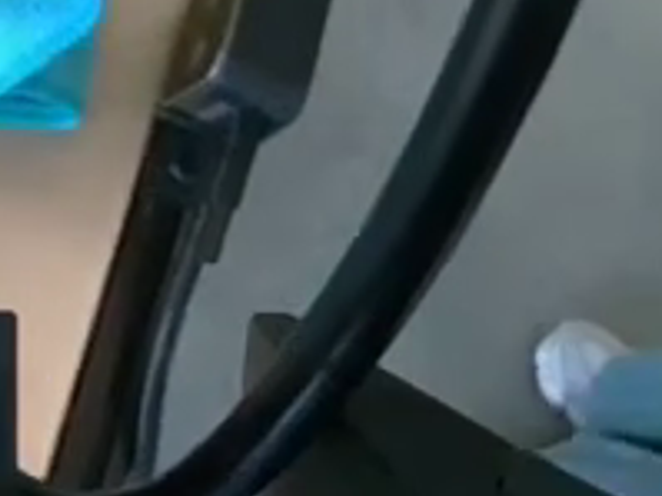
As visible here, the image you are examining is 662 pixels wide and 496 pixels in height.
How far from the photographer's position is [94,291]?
0.306 metres

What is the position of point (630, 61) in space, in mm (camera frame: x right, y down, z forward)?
(369, -241, 1505)

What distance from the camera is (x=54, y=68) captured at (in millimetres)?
293

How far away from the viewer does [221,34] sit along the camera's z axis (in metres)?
0.278

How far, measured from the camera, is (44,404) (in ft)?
0.971

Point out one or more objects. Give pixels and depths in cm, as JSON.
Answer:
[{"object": "black frame rail", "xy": [131, 294], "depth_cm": 31.1}]

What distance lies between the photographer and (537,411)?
1.377 m

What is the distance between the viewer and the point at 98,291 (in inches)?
12.08

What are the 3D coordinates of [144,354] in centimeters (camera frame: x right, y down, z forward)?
(-5.4, 3.1, 31.1)

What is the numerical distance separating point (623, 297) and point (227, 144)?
1220 mm

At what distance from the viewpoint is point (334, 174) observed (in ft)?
4.425

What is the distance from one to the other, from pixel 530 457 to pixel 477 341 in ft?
4.250

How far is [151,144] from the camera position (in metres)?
0.320

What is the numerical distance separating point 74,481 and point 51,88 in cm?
11.0
